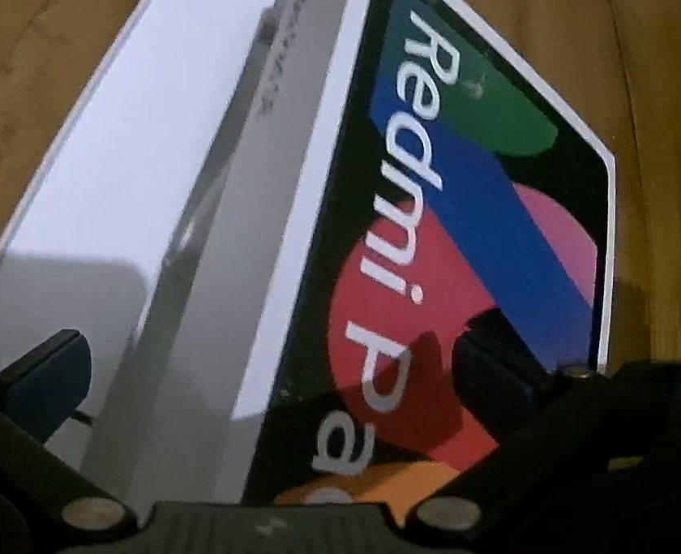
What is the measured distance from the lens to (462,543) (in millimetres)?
66

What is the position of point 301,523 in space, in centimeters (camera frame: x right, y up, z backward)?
(-0.4, -2.9, -6.8)

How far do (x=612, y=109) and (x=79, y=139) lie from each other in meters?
0.413

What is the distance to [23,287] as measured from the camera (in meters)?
0.188

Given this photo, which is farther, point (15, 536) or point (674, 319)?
point (674, 319)

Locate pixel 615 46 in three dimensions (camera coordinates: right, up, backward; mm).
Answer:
(266, 209, -509)

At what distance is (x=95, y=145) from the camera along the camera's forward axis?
8.53 inches

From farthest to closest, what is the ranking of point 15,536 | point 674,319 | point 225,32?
point 674,319 → point 225,32 → point 15,536

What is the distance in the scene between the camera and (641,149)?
46.2 cm

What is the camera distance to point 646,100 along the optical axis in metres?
0.508

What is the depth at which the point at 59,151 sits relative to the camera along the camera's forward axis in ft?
0.683

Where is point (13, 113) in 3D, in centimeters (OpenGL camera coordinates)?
(-12.3, 6.1, -20.3)

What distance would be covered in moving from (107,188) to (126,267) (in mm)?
31

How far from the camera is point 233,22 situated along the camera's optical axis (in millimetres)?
269

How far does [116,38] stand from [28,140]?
59mm

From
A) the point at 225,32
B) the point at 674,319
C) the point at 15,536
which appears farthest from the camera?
the point at 674,319

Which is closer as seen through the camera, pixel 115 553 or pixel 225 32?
pixel 115 553

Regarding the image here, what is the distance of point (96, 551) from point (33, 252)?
0.160 meters

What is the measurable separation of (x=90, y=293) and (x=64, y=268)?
13 millimetres

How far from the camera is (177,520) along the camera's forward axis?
66mm

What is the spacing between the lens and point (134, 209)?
0.715 ft

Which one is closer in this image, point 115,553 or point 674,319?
point 115,553
